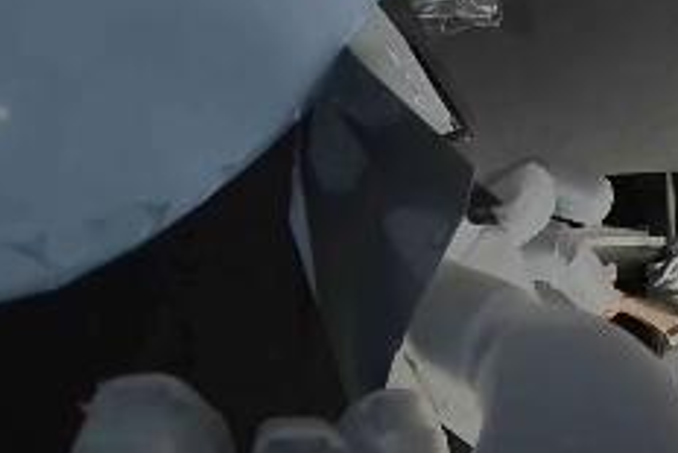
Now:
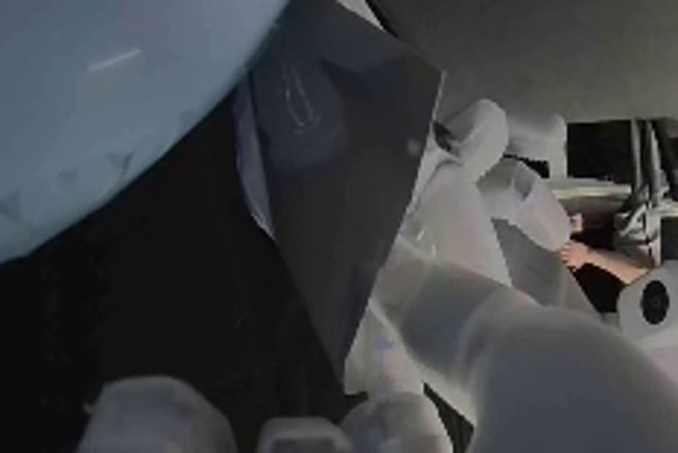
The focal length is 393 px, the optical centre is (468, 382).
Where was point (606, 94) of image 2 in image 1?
[643, 146]
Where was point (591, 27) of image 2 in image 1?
[631, 81]
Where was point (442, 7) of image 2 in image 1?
[486, 58]
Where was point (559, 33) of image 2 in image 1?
[600, 86]
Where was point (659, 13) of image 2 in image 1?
out of view
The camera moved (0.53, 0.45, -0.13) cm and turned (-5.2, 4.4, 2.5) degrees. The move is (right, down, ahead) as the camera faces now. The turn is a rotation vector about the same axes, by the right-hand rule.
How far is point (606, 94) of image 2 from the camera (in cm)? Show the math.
Match in image 1: (643, 146)
Lens distortion: too large to triangulate
Depth ~ 47.5 cm
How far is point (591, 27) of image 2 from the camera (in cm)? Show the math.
Match in image 1: (631, 81)
Lens distortion: too large to triangulate
Depth ~ 33.0 cm
